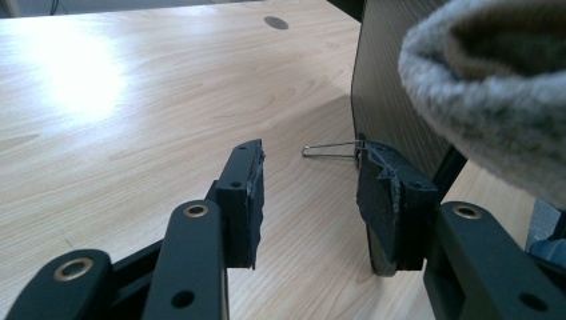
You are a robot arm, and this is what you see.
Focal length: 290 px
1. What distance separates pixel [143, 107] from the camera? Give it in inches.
Approx. 12.2 in
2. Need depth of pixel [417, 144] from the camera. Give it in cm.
Approx. 19.0 cm
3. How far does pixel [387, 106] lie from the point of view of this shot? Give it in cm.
Approx. 25.8 cm
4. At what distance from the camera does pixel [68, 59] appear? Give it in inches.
Approx. 12.7 in
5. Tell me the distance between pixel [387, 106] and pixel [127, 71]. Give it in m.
Approx. 0.294 m
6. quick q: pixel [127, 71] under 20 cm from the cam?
No
